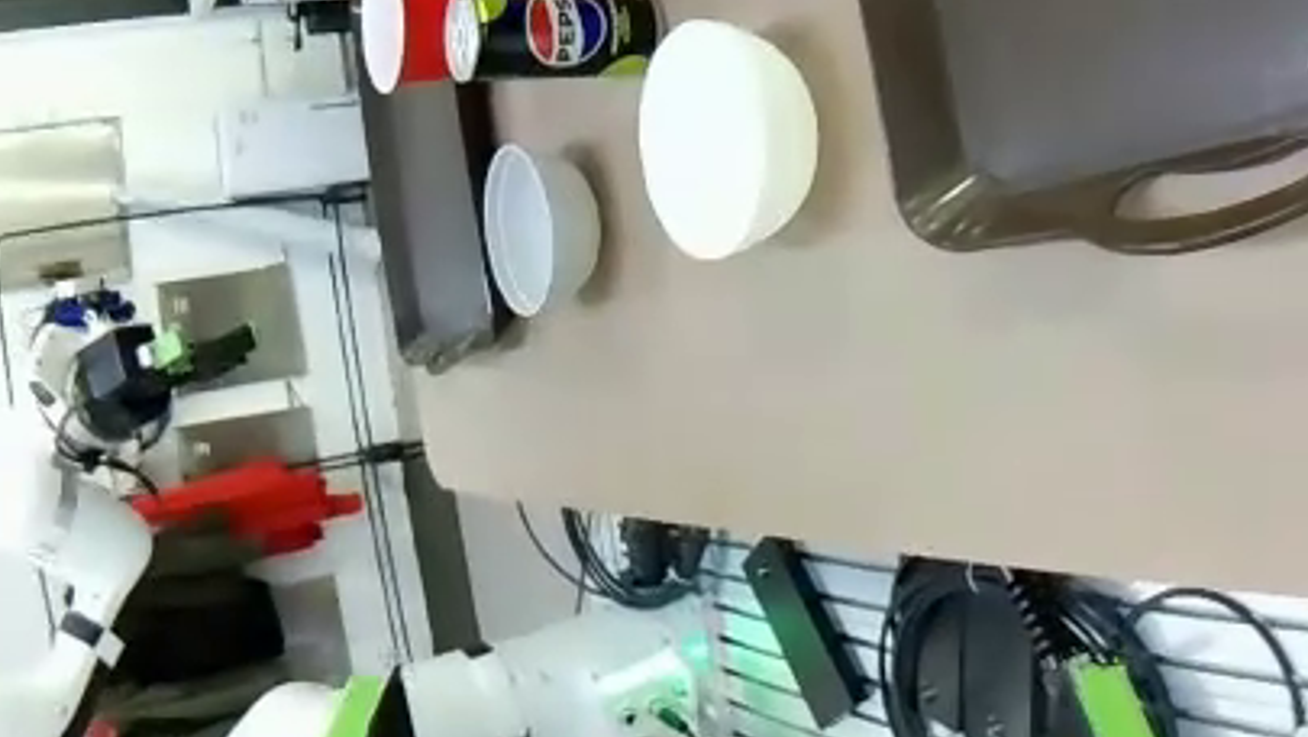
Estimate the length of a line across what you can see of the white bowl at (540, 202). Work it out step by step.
True size ≈ 9.5 cm
Opposite edges: (537, 157), (548, 309)
Size in pixels = √((548 − 537)² + (309 − 157)²) = 152 px
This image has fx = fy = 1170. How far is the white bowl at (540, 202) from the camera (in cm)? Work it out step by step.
Distance = focal length × true size ÷ size in pixels = 1170 × 9.5 ÷ 152 = 73.1 cm
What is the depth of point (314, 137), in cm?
375.3
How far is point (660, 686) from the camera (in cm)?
101.0
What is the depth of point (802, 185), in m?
0.546
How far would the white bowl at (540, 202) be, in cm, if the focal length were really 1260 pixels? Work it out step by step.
Distance = focal length × true size ÷ size in pixels = 1260 × 9.5 ÷ 152 = 78.8 cm
